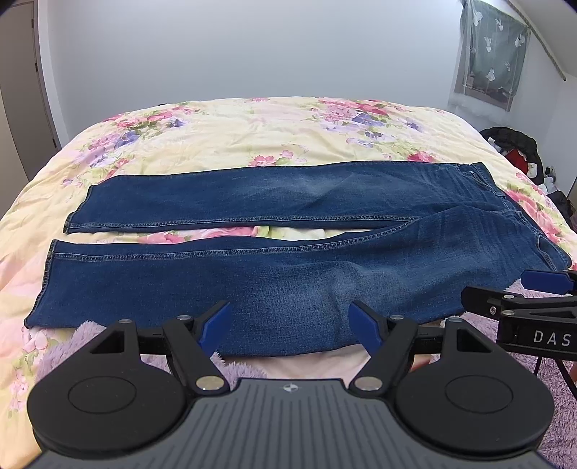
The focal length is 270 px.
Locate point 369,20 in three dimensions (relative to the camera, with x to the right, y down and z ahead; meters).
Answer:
(0.605, -1.646, 1.437)

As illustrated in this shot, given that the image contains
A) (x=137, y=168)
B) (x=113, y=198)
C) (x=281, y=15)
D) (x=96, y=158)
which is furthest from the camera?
(x=281, y=15)

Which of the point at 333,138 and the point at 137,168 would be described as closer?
the point at 137,168

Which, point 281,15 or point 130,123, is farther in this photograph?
point 281,15

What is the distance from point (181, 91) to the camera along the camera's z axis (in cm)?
186.6

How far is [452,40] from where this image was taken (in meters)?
1.444

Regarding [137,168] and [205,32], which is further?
[205,32]

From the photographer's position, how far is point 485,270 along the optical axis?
1.142 feet

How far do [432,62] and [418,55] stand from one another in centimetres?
15.3

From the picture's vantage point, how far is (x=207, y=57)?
5.507ft

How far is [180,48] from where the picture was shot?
1.603m

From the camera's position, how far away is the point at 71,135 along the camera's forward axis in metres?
2.056

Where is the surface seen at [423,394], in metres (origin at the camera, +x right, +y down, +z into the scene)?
(0.033, 0.037, 0.051)

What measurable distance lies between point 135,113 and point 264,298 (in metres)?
1.105

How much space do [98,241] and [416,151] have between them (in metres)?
0.771

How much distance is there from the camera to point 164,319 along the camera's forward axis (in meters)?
0.294

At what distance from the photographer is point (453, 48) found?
149.2 cm

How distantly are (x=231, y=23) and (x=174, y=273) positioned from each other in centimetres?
204.8

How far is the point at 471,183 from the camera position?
21.01 inches

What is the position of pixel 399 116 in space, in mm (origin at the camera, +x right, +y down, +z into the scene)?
(419, -469, 877)

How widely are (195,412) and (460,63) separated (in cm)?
266.1

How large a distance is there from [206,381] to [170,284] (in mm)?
299

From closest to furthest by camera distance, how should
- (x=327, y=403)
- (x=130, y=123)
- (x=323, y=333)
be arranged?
(x=327, y=403) < (x=323, y=333) < (x=130, y=123)
